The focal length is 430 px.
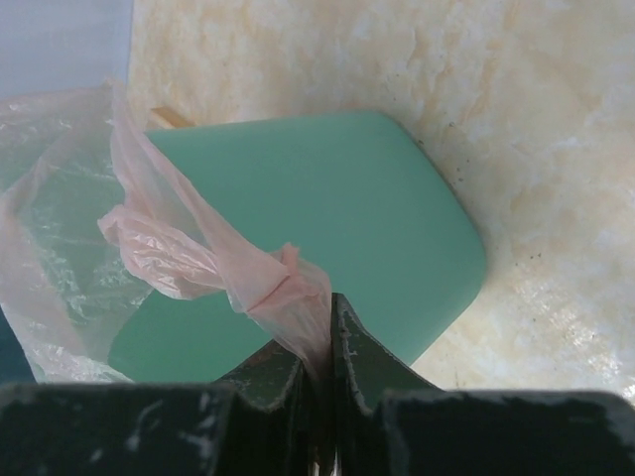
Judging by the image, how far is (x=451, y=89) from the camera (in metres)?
0.29

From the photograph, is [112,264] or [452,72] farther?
[452,72]

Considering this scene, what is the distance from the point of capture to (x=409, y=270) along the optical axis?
0.26 metres

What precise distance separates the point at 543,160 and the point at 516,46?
0.236 ft

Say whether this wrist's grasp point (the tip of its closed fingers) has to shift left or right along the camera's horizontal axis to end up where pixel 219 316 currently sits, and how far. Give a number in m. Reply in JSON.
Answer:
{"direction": "left", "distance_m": 0.043}

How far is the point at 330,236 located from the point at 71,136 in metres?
0.13

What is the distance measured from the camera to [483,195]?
0.989 feet

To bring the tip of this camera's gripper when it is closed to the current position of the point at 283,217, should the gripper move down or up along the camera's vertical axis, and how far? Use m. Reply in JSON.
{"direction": "up", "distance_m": 0.032}

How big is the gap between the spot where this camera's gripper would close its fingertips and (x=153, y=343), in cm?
6.9

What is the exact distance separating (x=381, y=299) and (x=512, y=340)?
148mm

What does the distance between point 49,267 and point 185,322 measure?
5.2 centimetres

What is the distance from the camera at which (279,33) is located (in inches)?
15.67

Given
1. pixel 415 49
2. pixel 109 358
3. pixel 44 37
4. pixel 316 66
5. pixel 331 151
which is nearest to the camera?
pixel 109 358

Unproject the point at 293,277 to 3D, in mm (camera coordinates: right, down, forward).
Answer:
(-6, 11, 116)

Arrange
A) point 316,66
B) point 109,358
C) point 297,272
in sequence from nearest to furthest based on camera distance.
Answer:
point 297,272
point 109,358
point 316,66

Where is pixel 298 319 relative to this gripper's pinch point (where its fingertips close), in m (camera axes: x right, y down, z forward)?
(-0.008, -0.001, -0.041)

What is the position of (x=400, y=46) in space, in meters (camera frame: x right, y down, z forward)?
(0.061, -0.141, 0.313)

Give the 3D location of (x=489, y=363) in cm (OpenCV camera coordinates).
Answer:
(14.1, 10.2, 34.2)

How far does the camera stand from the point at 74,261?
6.28 inches

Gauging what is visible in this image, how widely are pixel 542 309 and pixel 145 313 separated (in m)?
0.26

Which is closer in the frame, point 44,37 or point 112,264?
point 112,264

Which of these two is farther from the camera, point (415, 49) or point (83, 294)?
point (415, 49)

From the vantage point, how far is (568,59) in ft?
0.78

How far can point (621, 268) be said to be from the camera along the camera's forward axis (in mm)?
250

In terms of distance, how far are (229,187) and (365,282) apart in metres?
0.09

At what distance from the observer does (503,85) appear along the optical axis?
269mm

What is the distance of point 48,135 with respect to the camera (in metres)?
0.17
